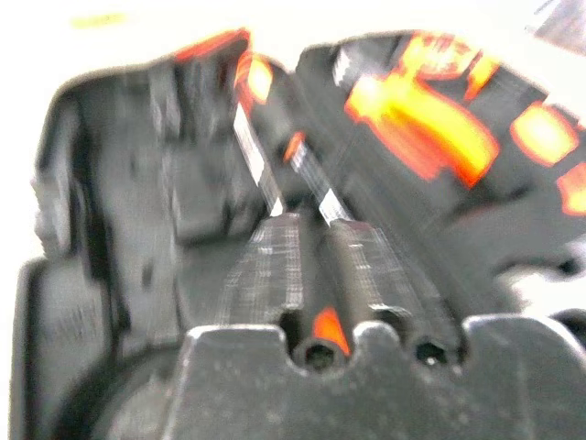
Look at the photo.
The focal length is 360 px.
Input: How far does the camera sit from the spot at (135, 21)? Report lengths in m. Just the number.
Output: 0.326
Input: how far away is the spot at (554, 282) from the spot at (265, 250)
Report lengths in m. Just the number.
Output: 0.129
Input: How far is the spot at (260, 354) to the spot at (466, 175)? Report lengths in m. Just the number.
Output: 0.168
